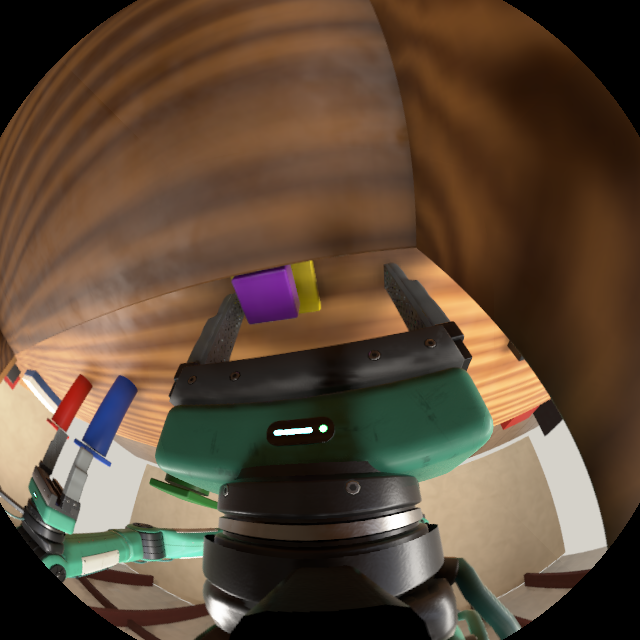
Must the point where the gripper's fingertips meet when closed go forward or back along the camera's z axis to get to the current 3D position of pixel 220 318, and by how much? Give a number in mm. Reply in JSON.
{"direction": "back", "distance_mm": 28}

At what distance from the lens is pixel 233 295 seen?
15.7cm

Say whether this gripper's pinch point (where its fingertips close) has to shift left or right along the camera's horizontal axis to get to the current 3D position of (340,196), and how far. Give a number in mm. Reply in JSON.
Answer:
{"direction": "right", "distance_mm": 17}

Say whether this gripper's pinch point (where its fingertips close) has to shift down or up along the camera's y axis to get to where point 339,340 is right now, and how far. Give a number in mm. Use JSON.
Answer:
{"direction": "down", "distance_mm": 42}

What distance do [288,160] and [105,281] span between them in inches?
6.40

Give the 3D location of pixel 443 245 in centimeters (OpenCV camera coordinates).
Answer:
(5.0, -3.0, 7.6)

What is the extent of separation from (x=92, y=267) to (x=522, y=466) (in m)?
7.30

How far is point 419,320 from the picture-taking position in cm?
10.3

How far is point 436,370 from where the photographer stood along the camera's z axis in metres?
0.06

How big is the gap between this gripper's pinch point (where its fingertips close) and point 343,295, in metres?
0.03

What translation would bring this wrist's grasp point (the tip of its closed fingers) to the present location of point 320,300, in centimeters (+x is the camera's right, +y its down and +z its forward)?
(0.8, 0.8, 1.1)

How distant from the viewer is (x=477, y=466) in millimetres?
3693

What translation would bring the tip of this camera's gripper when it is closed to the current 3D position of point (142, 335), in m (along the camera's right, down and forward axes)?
(-0.196, 0.041, 0.034)

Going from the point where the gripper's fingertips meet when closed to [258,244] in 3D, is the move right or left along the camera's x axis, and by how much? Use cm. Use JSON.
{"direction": "left", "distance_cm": 2.5}

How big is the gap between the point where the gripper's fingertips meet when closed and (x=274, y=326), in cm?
5.0

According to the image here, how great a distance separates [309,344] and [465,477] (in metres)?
6.19

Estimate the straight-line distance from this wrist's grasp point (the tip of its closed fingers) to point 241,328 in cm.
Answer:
7.5

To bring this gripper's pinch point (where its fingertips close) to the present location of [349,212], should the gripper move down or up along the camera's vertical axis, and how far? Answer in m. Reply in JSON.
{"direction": "up", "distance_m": 0.029}

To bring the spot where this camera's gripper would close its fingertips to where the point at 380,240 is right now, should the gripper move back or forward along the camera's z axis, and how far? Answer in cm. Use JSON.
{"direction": "back", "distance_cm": 5.6}

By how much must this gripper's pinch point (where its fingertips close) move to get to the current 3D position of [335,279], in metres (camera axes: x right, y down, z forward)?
(0.019, -0.007, 0.001)
